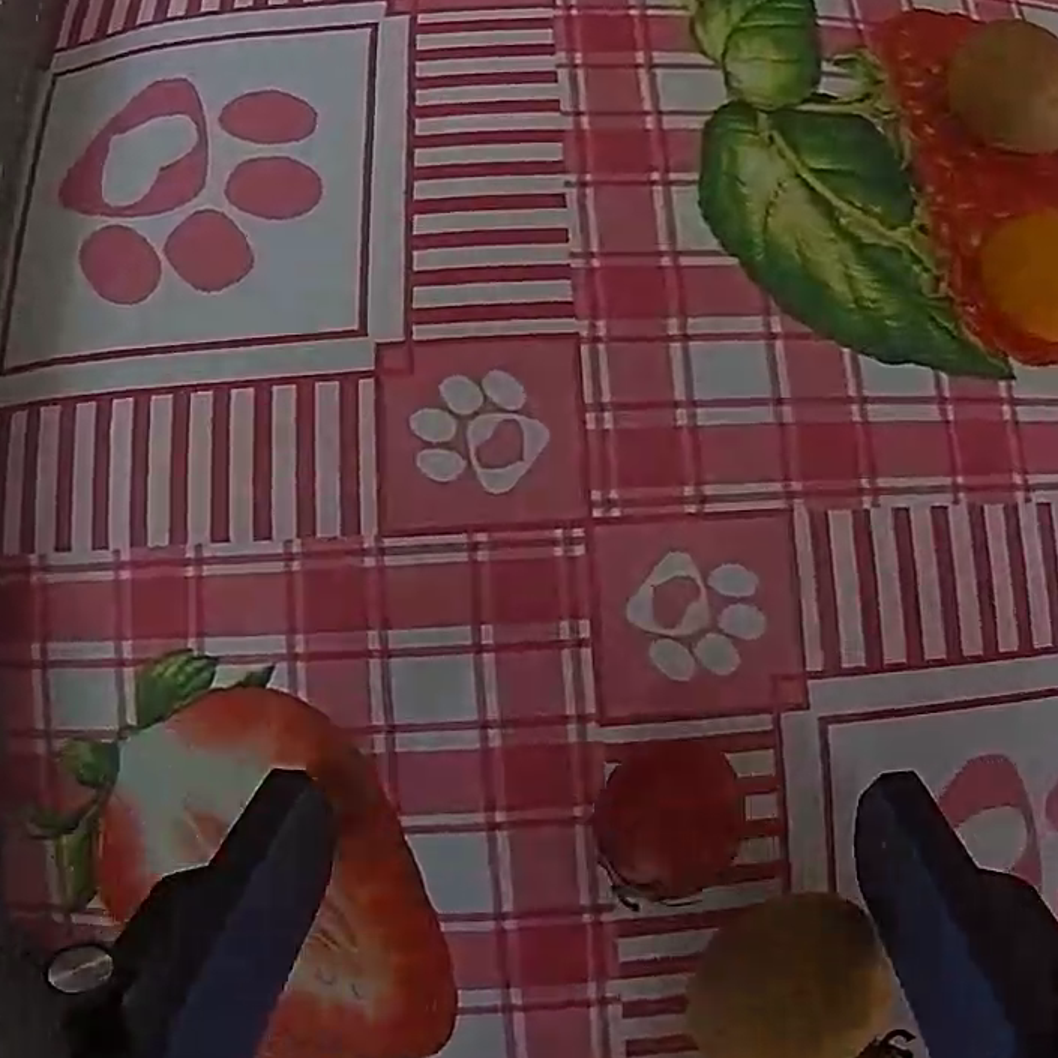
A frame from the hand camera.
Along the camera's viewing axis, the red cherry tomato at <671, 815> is 4.7 in out.
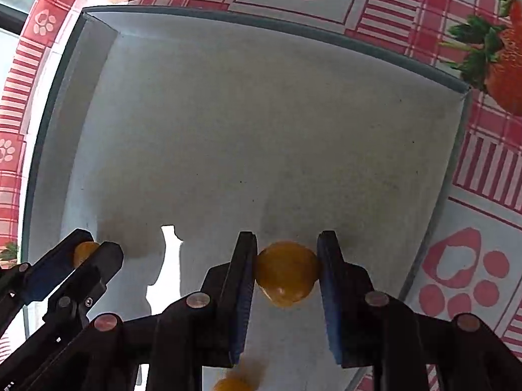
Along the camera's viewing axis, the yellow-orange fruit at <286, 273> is 4.2 in out.
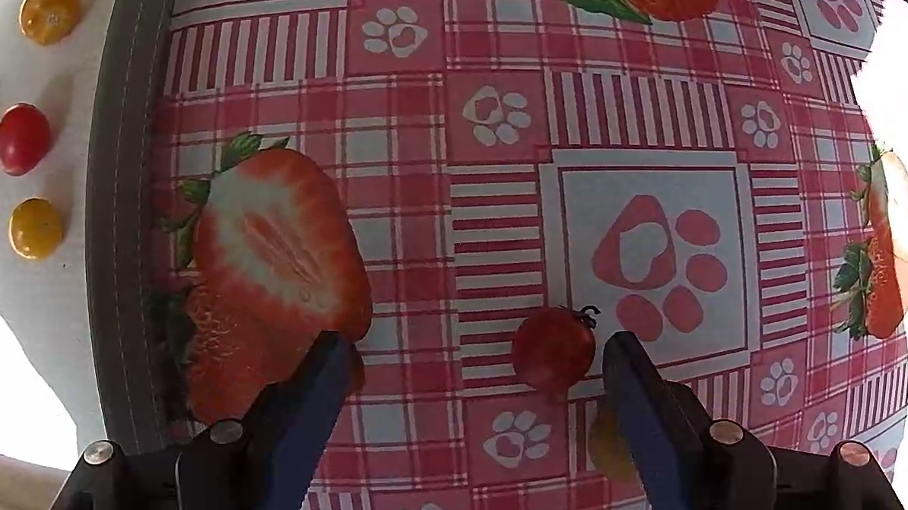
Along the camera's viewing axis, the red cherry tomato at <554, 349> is 4.5 in out.
